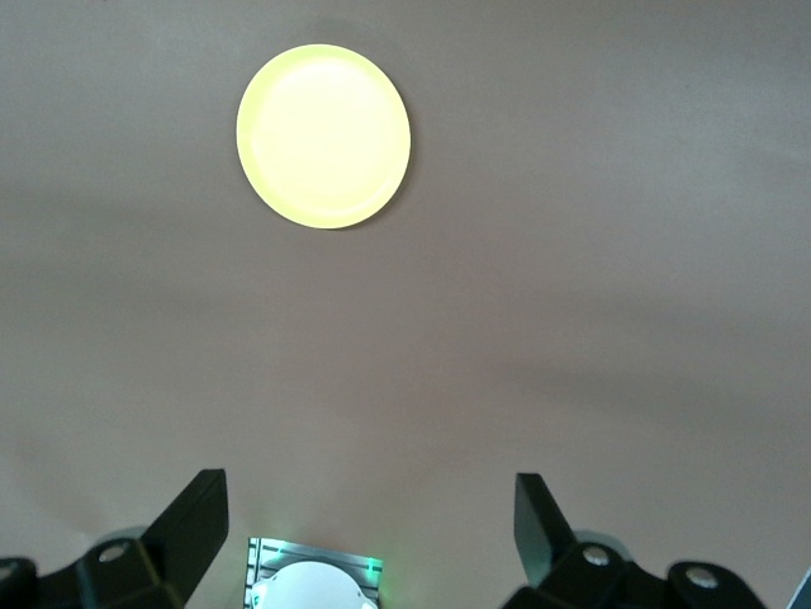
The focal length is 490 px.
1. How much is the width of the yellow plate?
18.4 cm
